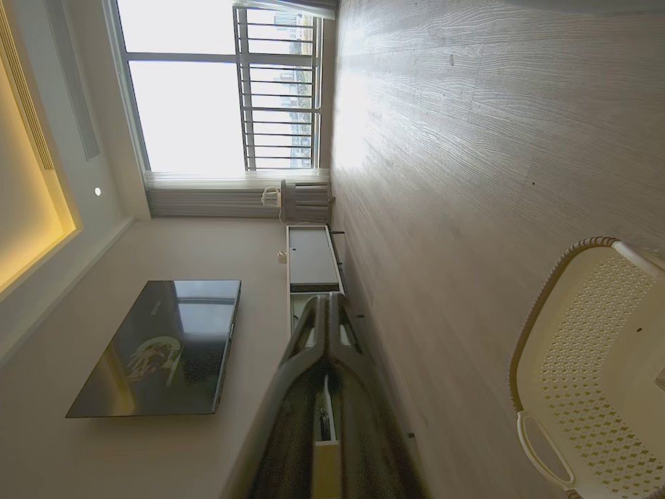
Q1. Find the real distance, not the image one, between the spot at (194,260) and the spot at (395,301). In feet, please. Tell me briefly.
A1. 6.6 ft

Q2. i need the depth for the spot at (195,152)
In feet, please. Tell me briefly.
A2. Estimated at 12.0 ft.

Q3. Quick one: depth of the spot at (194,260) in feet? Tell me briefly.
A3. Approximately 9.6 ft.

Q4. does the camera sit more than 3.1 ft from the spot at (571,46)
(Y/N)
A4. N.

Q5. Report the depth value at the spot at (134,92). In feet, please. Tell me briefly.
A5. Around 11.2 ft.

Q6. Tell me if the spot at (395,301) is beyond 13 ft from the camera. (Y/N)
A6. N.

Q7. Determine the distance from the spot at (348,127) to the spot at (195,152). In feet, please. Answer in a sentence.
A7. It comes to 6.6 ft.

